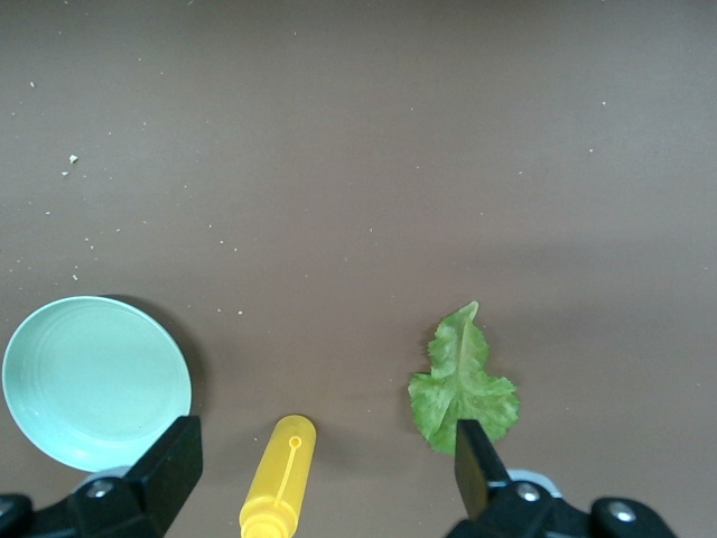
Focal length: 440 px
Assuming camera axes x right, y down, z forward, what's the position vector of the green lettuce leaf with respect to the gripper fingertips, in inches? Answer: (4.4, 2.7, 11.8)
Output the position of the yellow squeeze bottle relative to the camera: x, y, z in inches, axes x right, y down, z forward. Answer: (-2.8, 7.5, 13.4)
